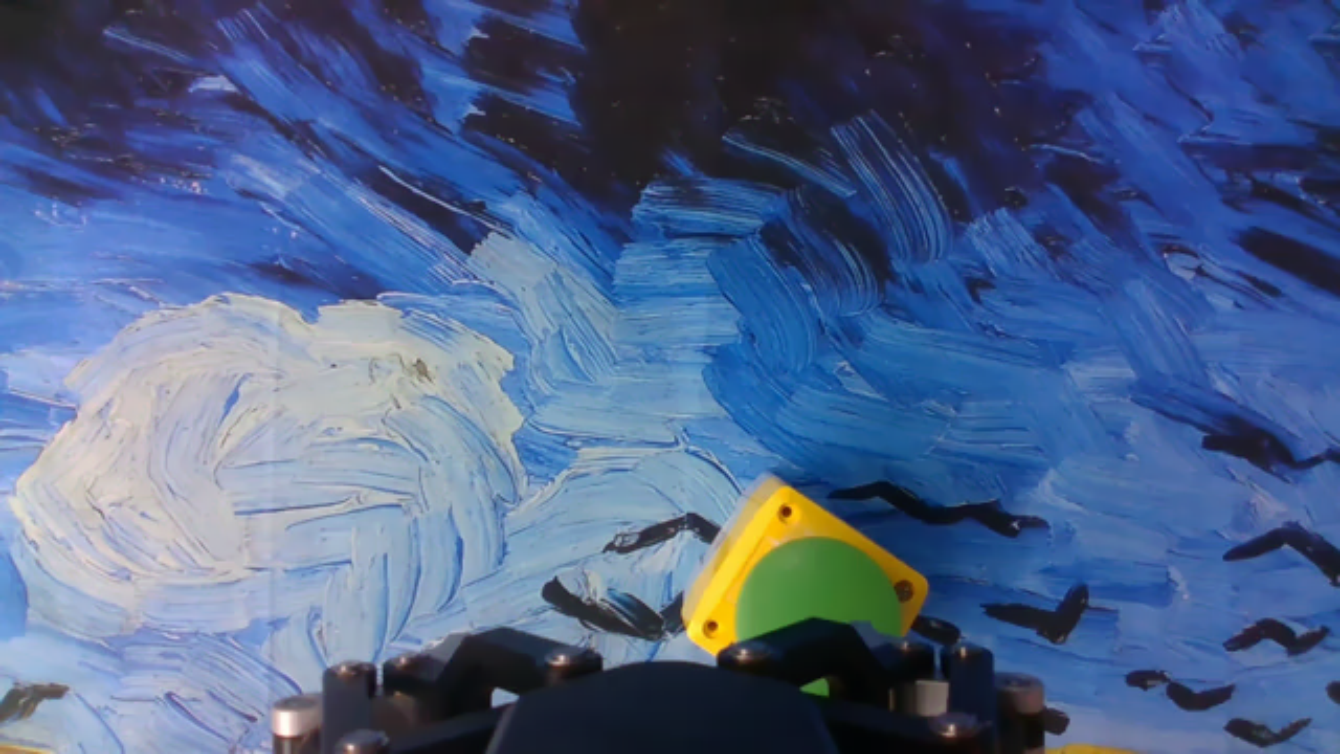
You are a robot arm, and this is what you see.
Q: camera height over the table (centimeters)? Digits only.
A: 39.6
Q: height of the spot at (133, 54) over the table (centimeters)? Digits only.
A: 0.0
